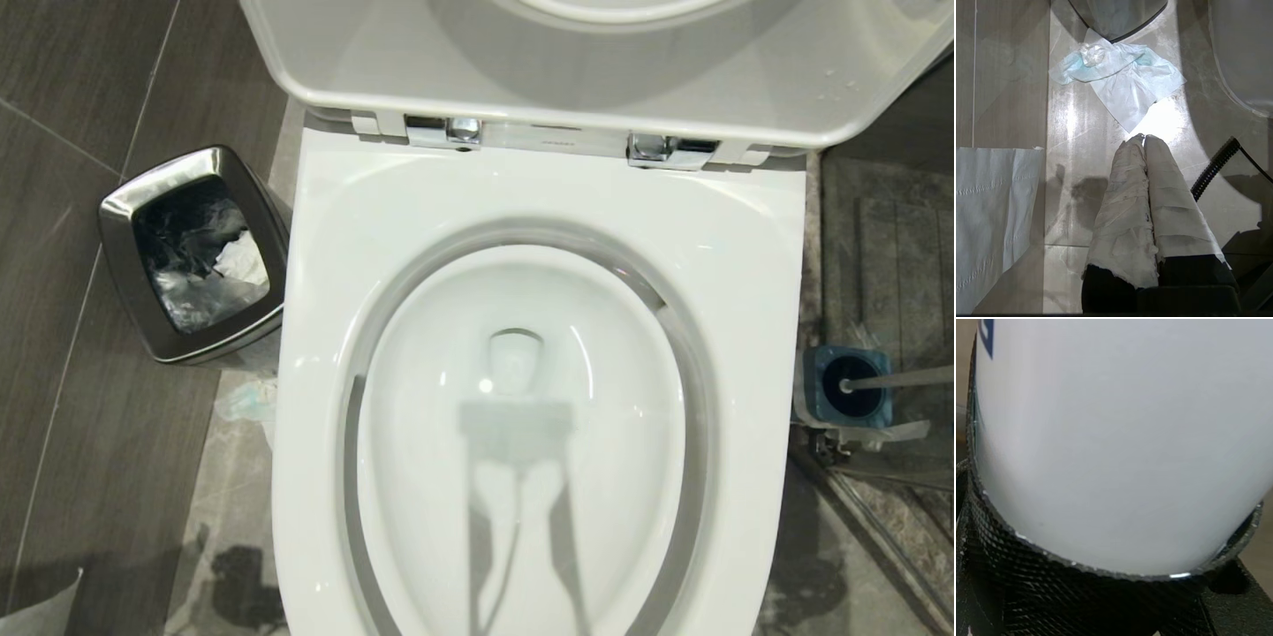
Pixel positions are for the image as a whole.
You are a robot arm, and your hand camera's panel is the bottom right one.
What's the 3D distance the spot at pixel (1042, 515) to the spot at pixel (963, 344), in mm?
Approximately 421 mm.

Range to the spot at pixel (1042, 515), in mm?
62 mm from the camera.

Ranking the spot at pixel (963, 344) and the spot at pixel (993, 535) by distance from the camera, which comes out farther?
Farther: the spot at pixel (963, 344)

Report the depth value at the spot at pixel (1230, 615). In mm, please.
It's about 81 mm away.

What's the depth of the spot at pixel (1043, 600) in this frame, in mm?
It's about 71 mm away.

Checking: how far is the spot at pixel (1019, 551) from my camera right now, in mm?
Approximately 66 mm.

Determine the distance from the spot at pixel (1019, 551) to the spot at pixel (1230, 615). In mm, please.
It's about 43 mm.

